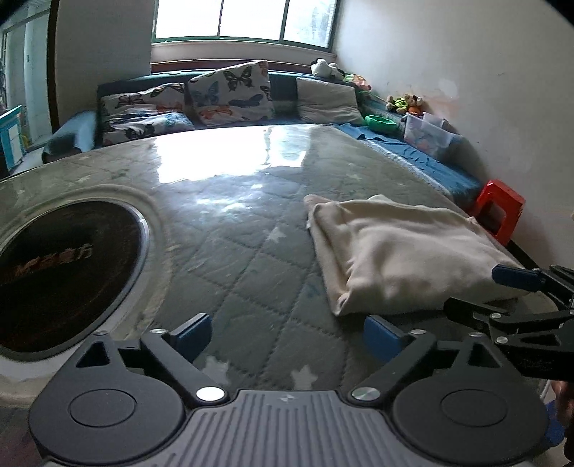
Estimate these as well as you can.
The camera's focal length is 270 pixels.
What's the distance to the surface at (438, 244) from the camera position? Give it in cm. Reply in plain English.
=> As far as I can tell, the surface at (438, 244) is 25.7 centimeters from the camera.
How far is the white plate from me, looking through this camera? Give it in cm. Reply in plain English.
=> I can't tell, because I don't see any white plate.
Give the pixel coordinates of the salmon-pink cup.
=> This photo doesn't show any salmon-pink cup.
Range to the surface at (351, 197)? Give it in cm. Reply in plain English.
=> In camera coordinates, the surface at (351, 197) has a depth of 35.4 centimeters.
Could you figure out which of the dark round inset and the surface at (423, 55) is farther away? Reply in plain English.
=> Depth comparison of the dark round inset and the surface at (423, 55): the farther is the surface at (423, 55).
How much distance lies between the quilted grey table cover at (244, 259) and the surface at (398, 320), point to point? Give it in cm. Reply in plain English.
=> The quilted grey table cover at (244, 259) and the surface at (398, 320) sit about 14.4 centimeters from each other.
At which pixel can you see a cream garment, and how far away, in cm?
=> (398, 255), 23.5 centimeters
